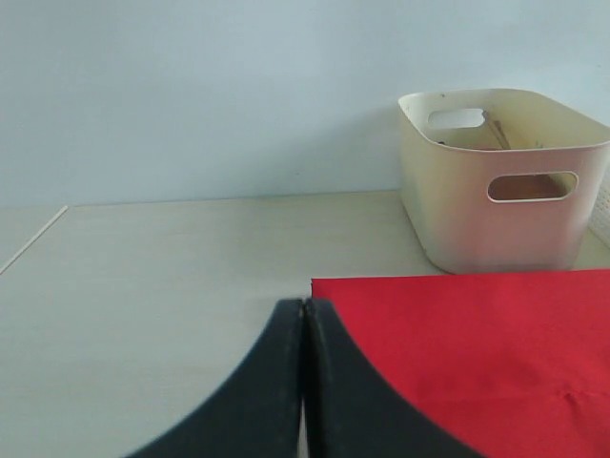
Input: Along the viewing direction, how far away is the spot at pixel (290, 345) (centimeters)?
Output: 9.1 cm
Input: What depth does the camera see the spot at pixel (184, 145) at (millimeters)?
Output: 667 mm
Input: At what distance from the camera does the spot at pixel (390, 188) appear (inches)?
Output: 27.7 in
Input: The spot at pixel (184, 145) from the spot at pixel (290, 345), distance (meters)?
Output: 0.611 m
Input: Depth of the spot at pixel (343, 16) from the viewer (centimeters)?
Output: 59.1 cm
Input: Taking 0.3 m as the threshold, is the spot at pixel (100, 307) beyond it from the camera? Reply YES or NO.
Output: YES
